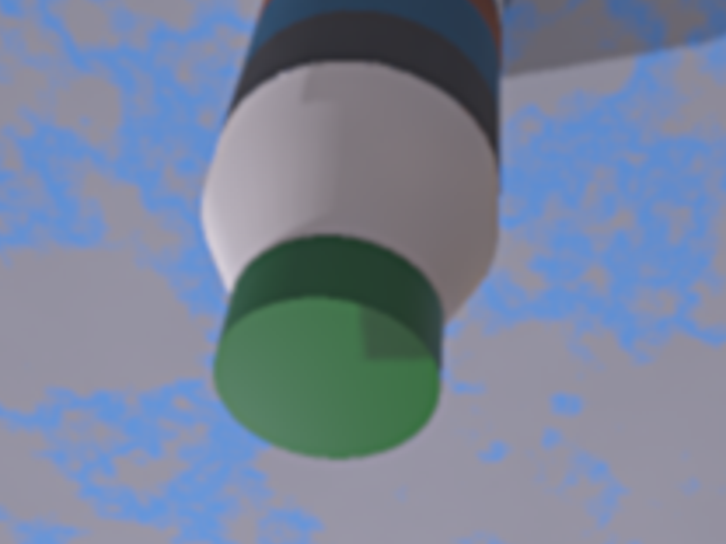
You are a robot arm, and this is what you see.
how far apart point x=671, y=514 and the bottle at x=357, y=172
Measure in millimeters. A rough figure will do.
=> roughly 209 mm
Can you tell if point x=570, y=510 is closer to the camera than the bottle at x=357, y=172? (Y/N)
=> N
Which one is deeper in the image, point x=284, y=74 or point x=671, y=514?
=> point x=671, y=514
Estimate the camera's range to point x=347, y=542. Measure in millimeters. A rough figure will do.
=> roughly 357 mm
How far off is point x=570, y=510 from point x=347, y=542 (millimeters)? A rough figure will do.
=> roughly 67 mm
